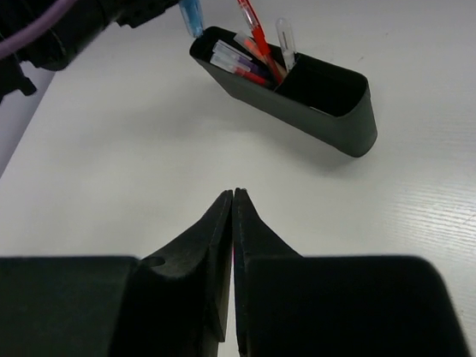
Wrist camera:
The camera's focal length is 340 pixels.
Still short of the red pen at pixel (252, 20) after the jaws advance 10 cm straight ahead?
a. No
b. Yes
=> b
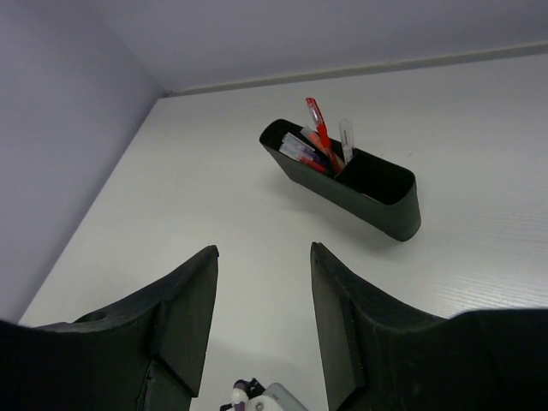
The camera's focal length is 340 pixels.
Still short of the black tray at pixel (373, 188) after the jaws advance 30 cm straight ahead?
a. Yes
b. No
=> b
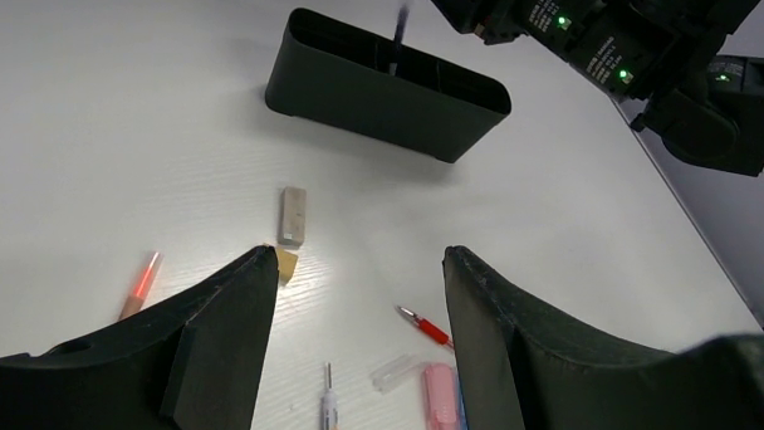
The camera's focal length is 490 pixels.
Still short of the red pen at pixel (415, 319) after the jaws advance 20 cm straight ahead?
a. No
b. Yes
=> a
